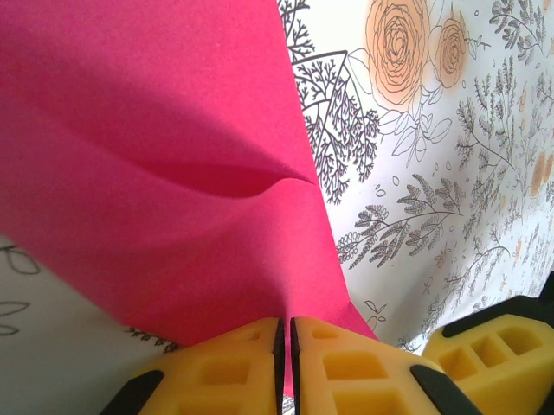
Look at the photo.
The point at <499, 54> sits 17.5 centimeters from the camera.
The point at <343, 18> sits 9.0 centimeters from the camera.
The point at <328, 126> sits 9.5 centimeters from the camera.
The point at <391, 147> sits 11.9 centimeters from the camera.
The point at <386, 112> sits 11.3 centimeters from the camera.
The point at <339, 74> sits 9.4 centimeters from the camera.
